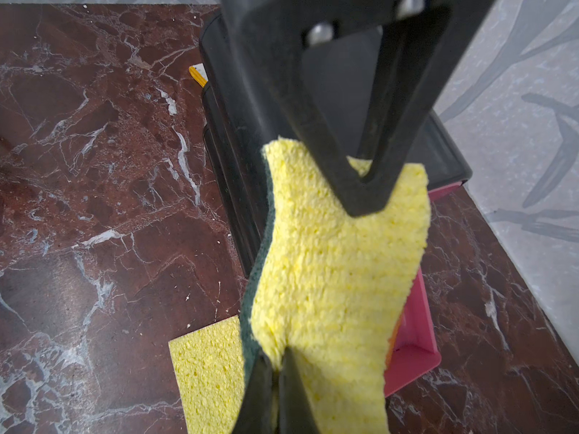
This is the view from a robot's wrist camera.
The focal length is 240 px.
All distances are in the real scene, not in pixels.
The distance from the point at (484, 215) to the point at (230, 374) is 53.2 cm.
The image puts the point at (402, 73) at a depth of 7.8 cm.
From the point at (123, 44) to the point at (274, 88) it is 47.2 cm.
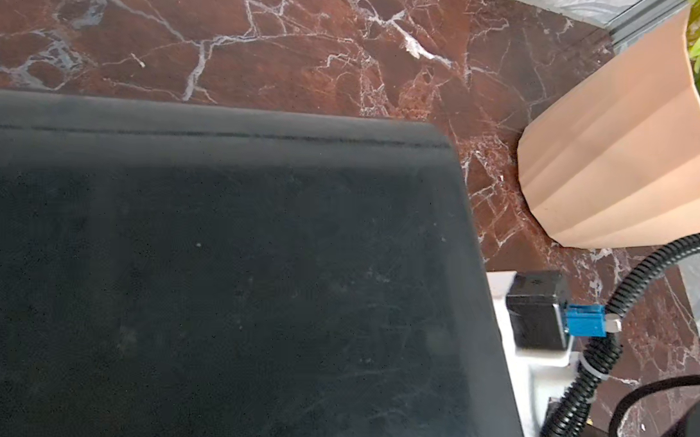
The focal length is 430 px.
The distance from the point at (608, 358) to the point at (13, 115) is 26.9 cm.
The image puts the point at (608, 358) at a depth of 23.0 cm.
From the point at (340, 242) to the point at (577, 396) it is 18.7 cm.
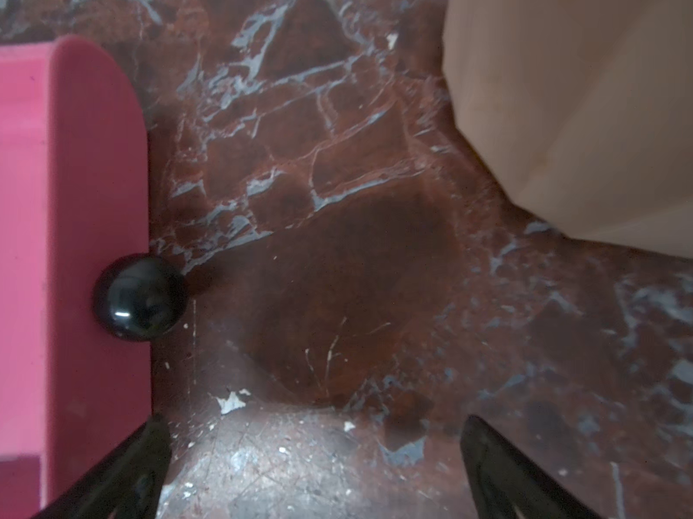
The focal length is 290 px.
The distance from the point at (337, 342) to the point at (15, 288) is 14.9 cm.
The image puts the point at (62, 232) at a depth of 8.2 cm.
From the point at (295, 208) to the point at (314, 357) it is 6.1 cm.
